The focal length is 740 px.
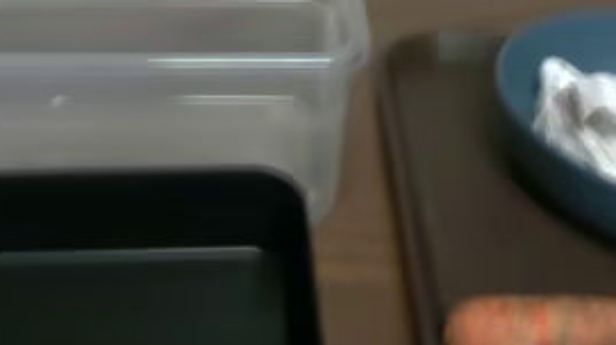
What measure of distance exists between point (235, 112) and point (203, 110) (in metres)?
0.013

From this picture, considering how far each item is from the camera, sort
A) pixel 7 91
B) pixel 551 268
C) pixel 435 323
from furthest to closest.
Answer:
pixel 551 268, pixel 435 323, pixel 7 91

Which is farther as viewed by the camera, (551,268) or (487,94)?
(487,94)

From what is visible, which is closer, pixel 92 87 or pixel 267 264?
pixel 92 87

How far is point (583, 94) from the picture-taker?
1.219 feet

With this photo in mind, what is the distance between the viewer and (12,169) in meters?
0.321

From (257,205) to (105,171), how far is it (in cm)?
6.9

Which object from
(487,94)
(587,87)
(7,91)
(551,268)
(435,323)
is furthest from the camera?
(487,94)

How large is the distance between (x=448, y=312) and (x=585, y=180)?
84 mm

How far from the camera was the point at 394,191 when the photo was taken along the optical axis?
0.387m

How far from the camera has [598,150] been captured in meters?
0.352

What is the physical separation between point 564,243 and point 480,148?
8.0cm

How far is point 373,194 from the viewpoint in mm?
384

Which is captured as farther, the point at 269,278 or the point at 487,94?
the point at 487,94

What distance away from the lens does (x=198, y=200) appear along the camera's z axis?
0.335 meters

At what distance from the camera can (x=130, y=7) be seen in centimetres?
40.8

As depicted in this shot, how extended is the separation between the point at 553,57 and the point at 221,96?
8.87 inches

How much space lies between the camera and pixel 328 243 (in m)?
0.354

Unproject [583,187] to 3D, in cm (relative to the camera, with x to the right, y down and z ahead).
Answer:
(12.3, 0.6, 33.4)

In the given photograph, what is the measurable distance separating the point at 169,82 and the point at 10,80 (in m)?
0.063

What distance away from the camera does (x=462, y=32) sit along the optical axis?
50.6 centimetres

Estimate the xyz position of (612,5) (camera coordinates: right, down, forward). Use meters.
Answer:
(0.240, -0.132, 0.571)

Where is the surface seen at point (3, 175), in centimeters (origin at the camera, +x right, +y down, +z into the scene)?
(-13.2, 0.1, 32.1)
